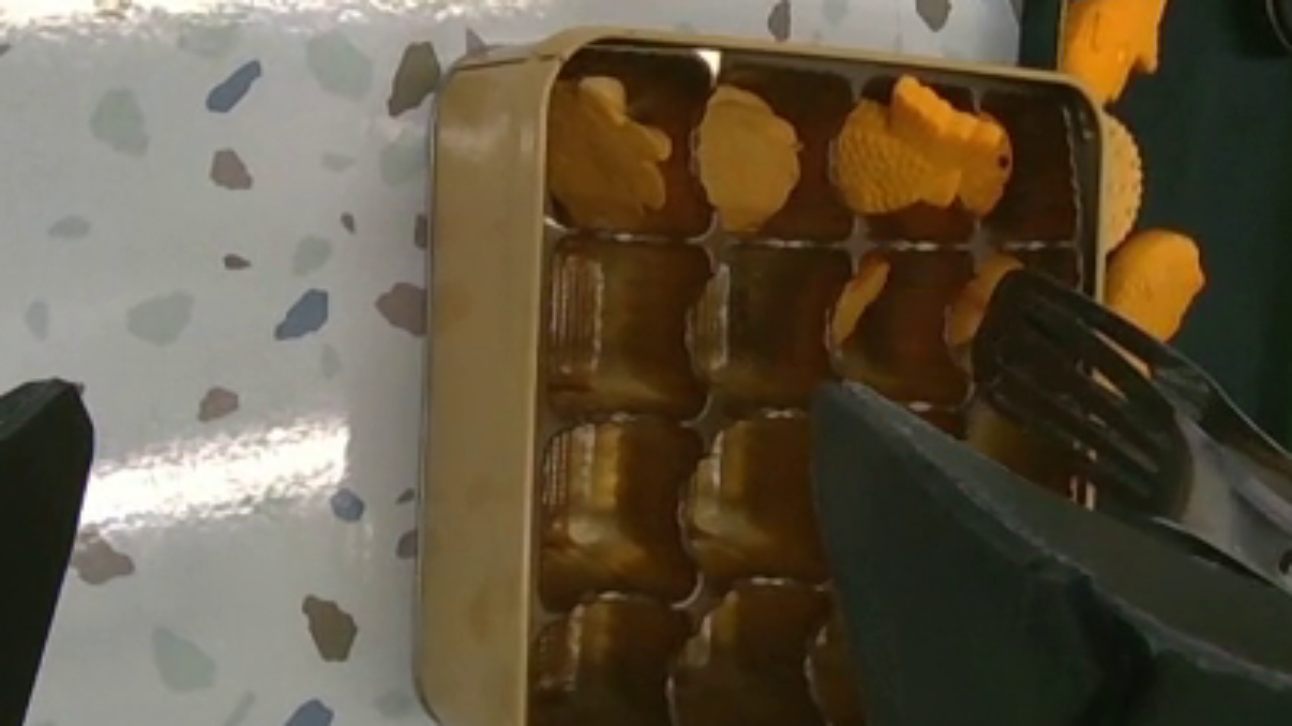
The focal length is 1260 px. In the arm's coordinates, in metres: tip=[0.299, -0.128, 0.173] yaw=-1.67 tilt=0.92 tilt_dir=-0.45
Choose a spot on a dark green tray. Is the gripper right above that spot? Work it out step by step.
Dark green tray: pixel (1267, 142)
Where the gripper would land: (182, 304)
Offset right in the picture ≈ 0.401 m
Offset up in the picture ≈ 0.049 m
Picture right, in the arm's axes = (cos(yaw), sin(yaw)) = (cos(-1.67), sin(-1.67)) = (-0.099, -0.995)
Picture up, in the arm's axes = (-sin(yaw), cos(yaw)) = (0.995, -0.099)
Move = offset right × picture right + offset up × picture up = 0.401 × (-0.099, -0.995) + 0.049 × (0.995, -0.099) = (0.009, -0.404) m
Target = tip + move = (0.299, -0.128) + (0.009, -0.404) = (0.308, -0.532) m
Length of the move = √(0.009² + (-0.404)²) = 0.404 m
Lined up (within 0.02 m)? 0.404 ≥ 0.02, so no
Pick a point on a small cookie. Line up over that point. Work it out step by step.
Small cookie: pixel (744, 149)
Where the gripper would land: (182, 304)
Offset right in the picture ≈ 0.133 m
Offset up in the picture ≈ 0.038 m
Picture right, in the arm's axes = (cos(yaw), sin(yaw)) = (cos(-1.67), sin(-1.67)) = (-0.099, -0.995)
Picture up, in the arm's axes = (-sin(yaw), cos(yaw)) = (0.995, -0.099)
Move = offset right × picture right + offset up × picture up = 0.133 × (-0.099, -0.995) + 0.038 × (0.995, -0.099) = (0.025, -0.136) m
Target = tip + move = (0.299, -0.128) + (0.025, -0.136) = (0.324, -0.264) m
Length of the move = √(0.025² + (-0.136)²) = 0.138 m
Lined up before the move (within 0.02 m)? 0.138 ≥ 0.02, so no
